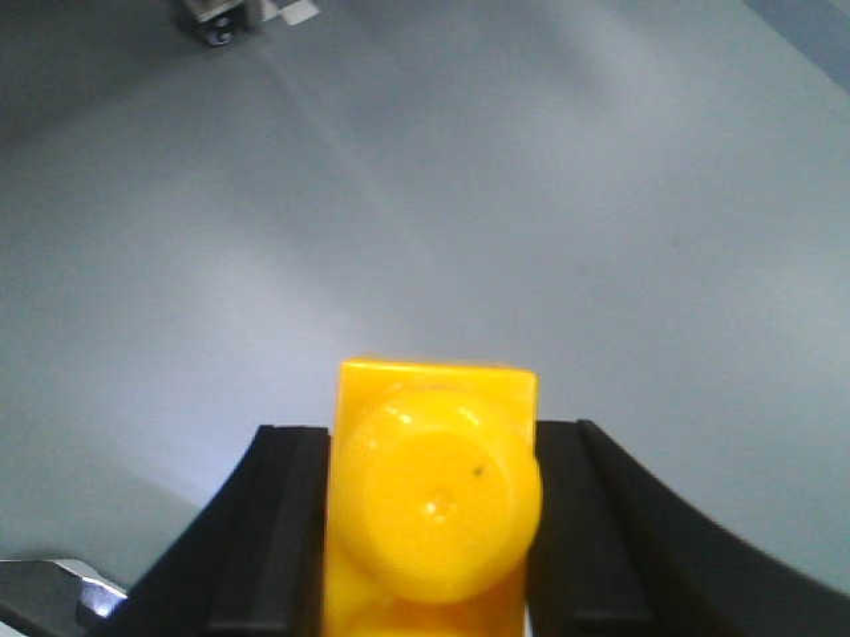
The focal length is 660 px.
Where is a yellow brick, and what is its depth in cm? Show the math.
Position in the image: (432, 519)
Edges: (328, 496), (541, 506)
Size in the image = √((541 - 328)² + (506 - 496)²) = 213 px
Actual size ≈ 3.5 cm
Distance = focal length · actual size / size in the image = 660 · 3.5 / 213 = 10.8 cm
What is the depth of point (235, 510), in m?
0.107
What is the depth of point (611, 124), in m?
1.427
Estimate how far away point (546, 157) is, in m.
1.371
